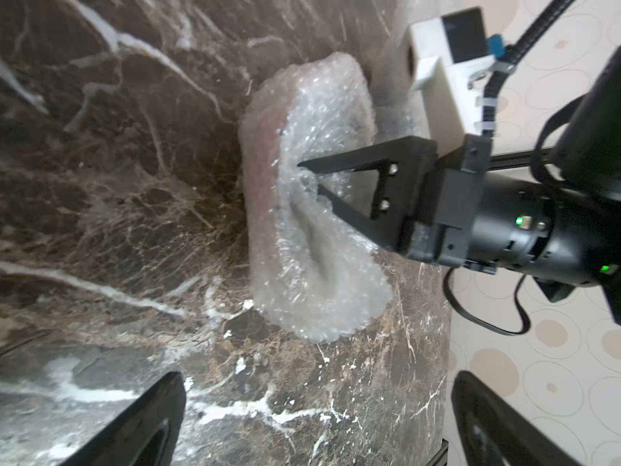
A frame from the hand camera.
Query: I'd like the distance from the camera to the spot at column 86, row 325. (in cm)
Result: The spot at column 86, row 325 sits about 12 cm away.
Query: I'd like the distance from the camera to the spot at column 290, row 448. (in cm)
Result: The spot at column 290, row 448 sits about 23 cm away.
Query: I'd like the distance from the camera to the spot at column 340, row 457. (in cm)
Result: The spot at column 340, row 457 sits about 29 cm away.
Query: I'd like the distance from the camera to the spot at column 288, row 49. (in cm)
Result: The spot at column 288, row 49 sits about 23 cm away.
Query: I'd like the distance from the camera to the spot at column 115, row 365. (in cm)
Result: The spot at column 115, row 365 sits about 13 cm away.
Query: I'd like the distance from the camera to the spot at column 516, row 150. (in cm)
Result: The spot at column 516, row 150 sits about 74 cm away.
